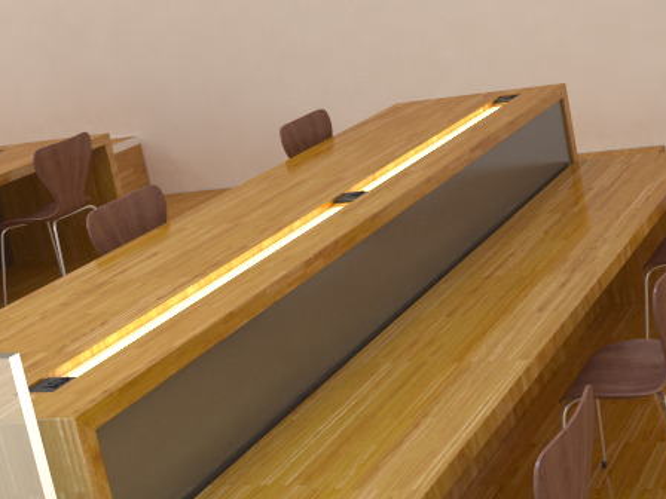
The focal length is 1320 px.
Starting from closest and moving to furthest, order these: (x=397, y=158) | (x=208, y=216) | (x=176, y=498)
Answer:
(x=176, y=498), (x=208, y=216), (x=397, y=158)

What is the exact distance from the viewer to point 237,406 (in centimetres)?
303

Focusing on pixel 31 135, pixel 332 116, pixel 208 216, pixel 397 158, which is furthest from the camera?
pixel 31 135

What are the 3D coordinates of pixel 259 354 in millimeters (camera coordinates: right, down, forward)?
(-168, 242, 3125)

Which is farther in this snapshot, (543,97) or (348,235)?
(543,97)

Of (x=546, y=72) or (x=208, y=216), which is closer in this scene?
(x=208, y=216)

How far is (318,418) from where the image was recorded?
313 centimetres

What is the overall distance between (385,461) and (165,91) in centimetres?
529

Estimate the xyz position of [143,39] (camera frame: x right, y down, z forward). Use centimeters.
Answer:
(-110, -123, 775)

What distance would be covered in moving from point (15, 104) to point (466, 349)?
5582 mm

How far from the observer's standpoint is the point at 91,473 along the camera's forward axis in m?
2.57

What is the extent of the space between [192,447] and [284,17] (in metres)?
4.74

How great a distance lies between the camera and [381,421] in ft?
9.93

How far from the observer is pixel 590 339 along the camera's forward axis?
4.99 meters

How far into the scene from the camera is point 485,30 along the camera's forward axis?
6.79 metres

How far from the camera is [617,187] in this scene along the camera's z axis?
15.3 feet

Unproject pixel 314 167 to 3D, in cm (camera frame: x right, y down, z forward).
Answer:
(-6, -28, 452)

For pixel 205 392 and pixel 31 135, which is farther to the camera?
pixel 31 135

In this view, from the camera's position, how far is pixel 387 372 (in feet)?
10.9

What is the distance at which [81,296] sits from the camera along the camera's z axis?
11.2 ft

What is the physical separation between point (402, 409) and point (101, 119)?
5.35 m

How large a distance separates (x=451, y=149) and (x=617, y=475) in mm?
1191

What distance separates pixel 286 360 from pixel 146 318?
349 millimetres
